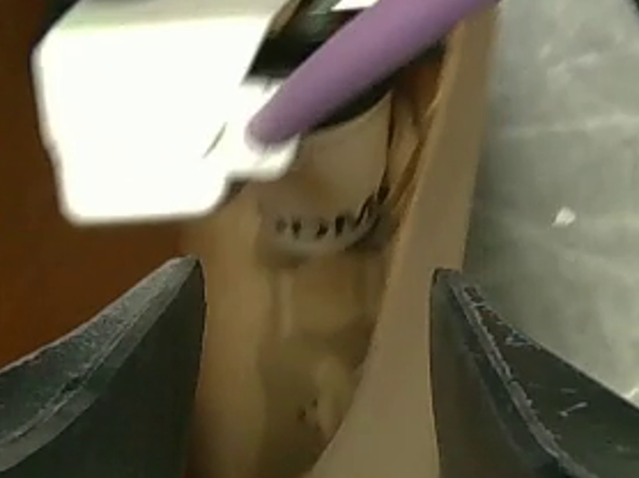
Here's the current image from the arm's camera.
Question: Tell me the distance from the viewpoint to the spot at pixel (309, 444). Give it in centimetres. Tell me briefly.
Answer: Close to 44.3 centimetres.

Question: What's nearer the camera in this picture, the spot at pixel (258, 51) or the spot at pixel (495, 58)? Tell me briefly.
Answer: The nearer one is the spot at pixel (258, 51).

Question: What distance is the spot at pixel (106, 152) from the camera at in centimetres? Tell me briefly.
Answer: It's 21.2 centimetres away.

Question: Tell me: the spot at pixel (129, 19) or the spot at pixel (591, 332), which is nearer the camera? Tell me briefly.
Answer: Should be the spot at pixel (129, 19).

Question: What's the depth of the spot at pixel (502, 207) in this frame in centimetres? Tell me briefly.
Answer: Depth: 45.2 centimetres.

